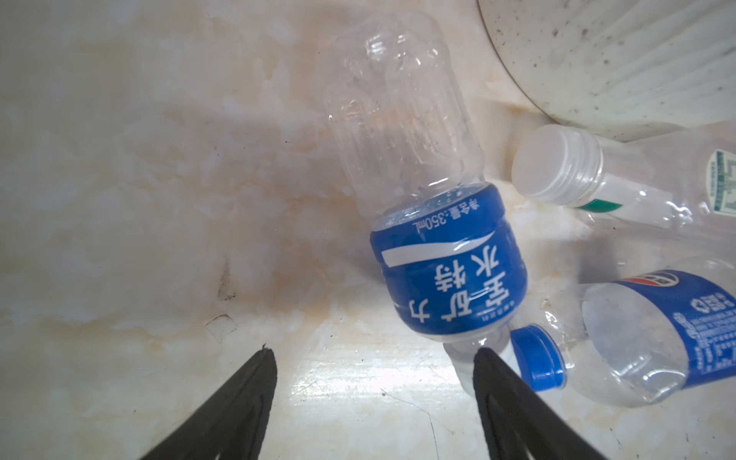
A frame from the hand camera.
**Question:** If each half of the frame held a separate inventory, which half's inventory, right or left, would contain the bottle located at 634,339?
**Answer:** right

**Question:** Which side should I shove the bottle located at 634,339 from, right or left, so it slides out of the frame across the closer side edge?
**Answer:** left

